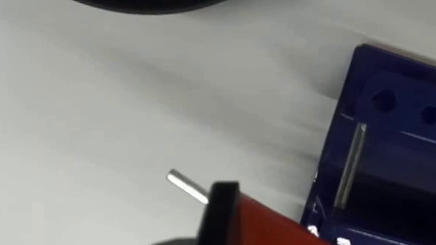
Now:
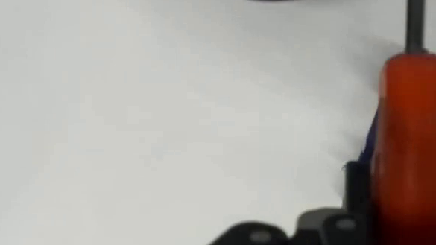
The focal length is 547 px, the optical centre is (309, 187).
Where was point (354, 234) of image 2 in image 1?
on the gripper
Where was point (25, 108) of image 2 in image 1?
out of view
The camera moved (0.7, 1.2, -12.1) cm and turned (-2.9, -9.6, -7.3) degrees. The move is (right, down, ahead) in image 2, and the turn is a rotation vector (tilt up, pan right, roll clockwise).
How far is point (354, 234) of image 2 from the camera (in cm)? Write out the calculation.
In image 1: it moves with the camera, so can't triangulate
Depth by eye: about 12.6 cm
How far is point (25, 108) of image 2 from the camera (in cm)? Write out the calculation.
In image 1: out of view, so can't triangulate
Depth by eye: about 52.3 cm
